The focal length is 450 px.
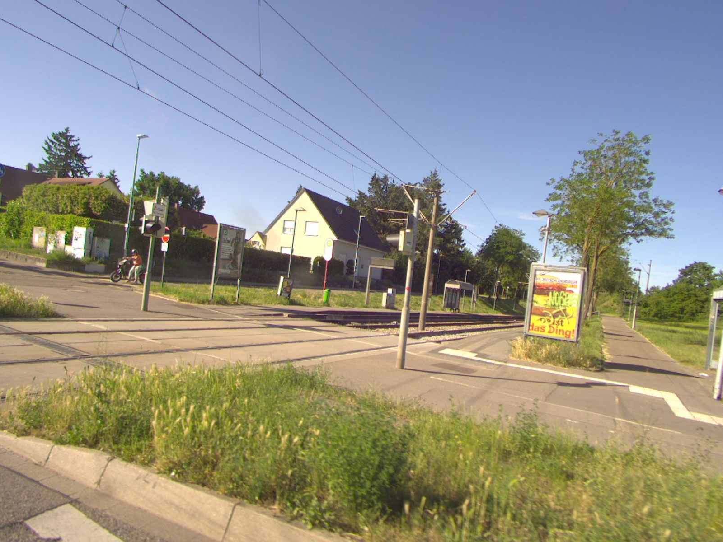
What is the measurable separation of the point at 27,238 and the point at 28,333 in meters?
23.2

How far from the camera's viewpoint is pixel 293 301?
2172 cm

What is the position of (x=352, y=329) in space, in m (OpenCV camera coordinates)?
(-0.34, 2.06, 16.09)

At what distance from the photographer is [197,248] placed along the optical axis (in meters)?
29.9

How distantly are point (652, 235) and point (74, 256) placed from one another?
103 feet

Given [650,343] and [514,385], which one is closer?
[514,385]

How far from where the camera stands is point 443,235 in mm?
66942

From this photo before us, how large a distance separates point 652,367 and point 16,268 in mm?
25841

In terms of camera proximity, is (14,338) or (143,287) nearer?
(14,338)

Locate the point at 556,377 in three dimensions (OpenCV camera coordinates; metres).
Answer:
(4.58, 2.41, 10.48)

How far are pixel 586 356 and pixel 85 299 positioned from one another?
48.2 ft

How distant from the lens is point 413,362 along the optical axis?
1011 cm

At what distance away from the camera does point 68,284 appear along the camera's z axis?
57.5 feet

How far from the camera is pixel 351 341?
12637 mm

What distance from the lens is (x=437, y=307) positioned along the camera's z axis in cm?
4443

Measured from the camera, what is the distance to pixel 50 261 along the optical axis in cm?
2114

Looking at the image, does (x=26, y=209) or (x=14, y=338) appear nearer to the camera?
(x=14, y=338)

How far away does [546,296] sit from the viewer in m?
12.5

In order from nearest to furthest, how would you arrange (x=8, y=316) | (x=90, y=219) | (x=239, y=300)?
1. (x=8, y=316)
2. (x=239, y=300)
3. (x=90, y=219)

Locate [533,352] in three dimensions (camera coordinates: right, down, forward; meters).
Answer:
(4.76, 2.17, 12.37)

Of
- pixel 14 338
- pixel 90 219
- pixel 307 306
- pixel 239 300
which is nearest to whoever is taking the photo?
pixel 14 338

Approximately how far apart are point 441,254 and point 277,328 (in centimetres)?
5454

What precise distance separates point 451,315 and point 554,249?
1002 centimetres
